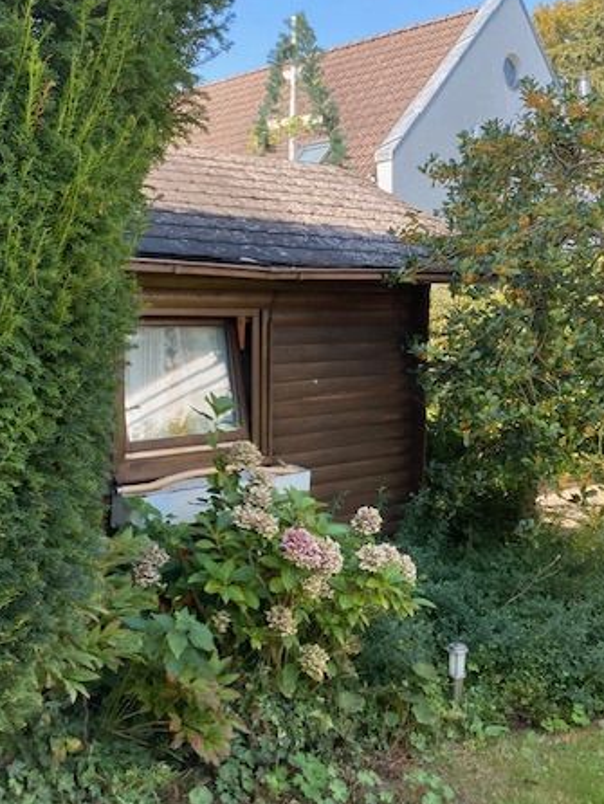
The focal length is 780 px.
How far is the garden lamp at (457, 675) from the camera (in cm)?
441.8
